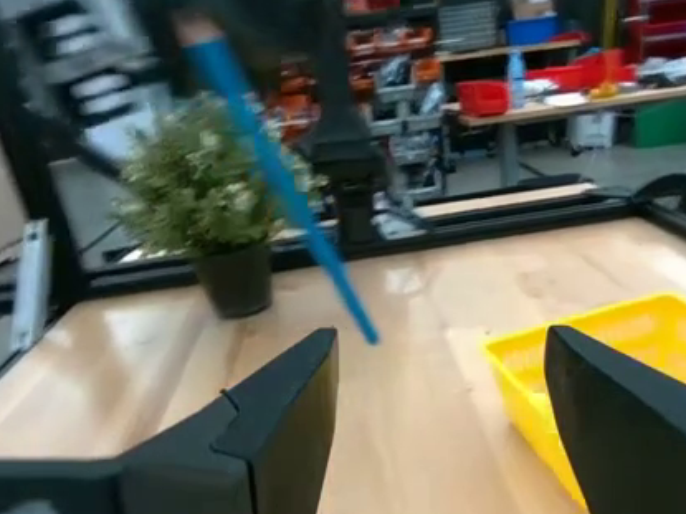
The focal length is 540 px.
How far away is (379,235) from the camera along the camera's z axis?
0.68m

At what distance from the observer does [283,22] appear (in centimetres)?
24.3

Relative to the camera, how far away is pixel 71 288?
67.9 centimetres

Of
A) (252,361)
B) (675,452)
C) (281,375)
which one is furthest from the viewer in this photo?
(252,361)

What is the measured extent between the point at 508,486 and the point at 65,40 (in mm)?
331

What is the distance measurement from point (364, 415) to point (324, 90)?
38.4 cm

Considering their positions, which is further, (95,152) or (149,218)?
(95,152)

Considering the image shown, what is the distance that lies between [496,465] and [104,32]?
31.8 centimetres

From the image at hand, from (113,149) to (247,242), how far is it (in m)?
0.23

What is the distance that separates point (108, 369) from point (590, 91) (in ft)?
7.88

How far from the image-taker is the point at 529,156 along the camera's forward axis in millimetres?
4526

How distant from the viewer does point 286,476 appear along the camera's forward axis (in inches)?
2.82

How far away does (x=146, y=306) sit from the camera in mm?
640

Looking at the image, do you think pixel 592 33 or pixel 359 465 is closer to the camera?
pixel 359 465

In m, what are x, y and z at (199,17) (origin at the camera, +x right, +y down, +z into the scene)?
(-0.055, -0.092, 0.210)

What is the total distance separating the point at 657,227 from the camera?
624mm

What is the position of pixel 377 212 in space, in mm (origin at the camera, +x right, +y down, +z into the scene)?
(48, -60, 713)

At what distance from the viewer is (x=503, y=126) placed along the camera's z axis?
248.3 cm

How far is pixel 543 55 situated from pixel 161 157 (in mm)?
3684

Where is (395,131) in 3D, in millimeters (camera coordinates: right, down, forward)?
(228, -533, 2250)

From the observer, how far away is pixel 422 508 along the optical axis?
0.30 metres

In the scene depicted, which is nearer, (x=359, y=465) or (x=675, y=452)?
(x=675, y=452)

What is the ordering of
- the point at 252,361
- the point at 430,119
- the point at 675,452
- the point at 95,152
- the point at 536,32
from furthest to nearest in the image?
the point at 536,32 → the point at 430,119 → the point at 95,152 → the point at 252,361 → the point at 675,452
